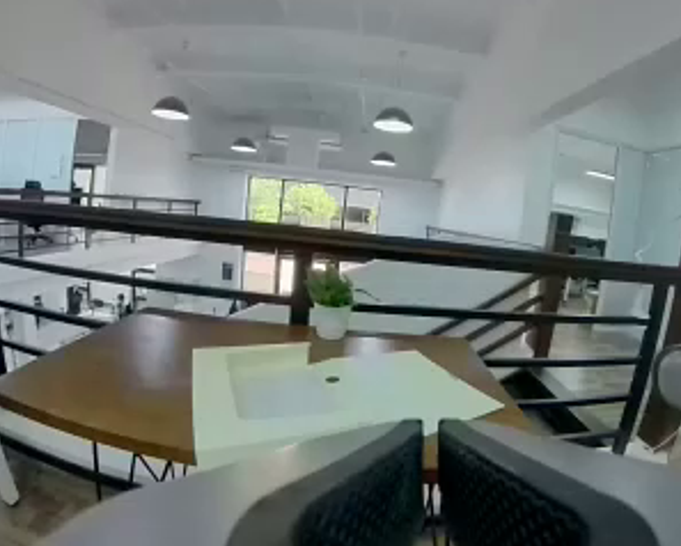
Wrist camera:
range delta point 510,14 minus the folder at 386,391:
7.5 ft
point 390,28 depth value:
12.0 ft
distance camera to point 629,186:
10.3 ft
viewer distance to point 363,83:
16.1 ft
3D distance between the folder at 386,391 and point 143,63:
19.7 ft
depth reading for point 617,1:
4.5 ft
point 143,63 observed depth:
15.1 ft
